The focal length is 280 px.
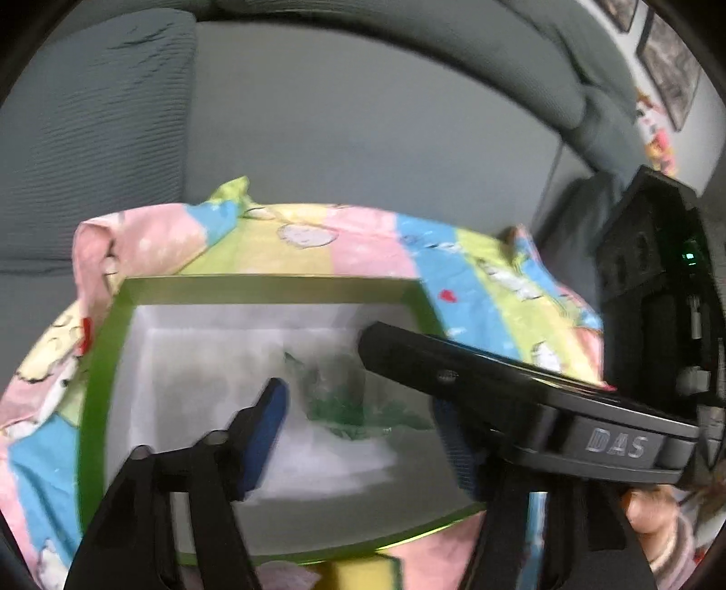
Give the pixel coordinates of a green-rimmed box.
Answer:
(97, 386)

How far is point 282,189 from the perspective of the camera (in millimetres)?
419

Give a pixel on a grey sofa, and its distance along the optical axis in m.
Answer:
(363, 113), 0.364 m

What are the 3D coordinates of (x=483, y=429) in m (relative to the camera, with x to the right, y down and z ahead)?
(0.035, 0.034, 0.069)

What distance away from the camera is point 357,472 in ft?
0.65

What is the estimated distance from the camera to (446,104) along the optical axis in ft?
1.21

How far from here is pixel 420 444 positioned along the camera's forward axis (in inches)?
8.82

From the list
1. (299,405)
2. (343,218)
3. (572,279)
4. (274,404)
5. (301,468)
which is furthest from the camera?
(572,279)

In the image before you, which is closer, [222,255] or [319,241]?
[222,255]

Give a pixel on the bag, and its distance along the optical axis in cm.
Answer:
[349, 400], 23.9 cm

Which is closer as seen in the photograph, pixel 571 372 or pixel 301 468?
pixel 301 468

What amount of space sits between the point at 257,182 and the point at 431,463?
454mm

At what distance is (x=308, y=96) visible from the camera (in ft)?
1.08

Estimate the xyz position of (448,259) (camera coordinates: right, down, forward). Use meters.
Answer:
(0.148, -0.084, 0.442)

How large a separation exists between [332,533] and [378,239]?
0.39 metres

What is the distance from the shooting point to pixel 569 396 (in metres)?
0.05

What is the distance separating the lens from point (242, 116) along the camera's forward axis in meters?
0.33

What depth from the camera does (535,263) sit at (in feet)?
1.56

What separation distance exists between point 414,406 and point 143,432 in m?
0.24

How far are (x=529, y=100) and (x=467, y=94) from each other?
147 mm

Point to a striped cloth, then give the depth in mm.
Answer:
(453,245), 462 mm
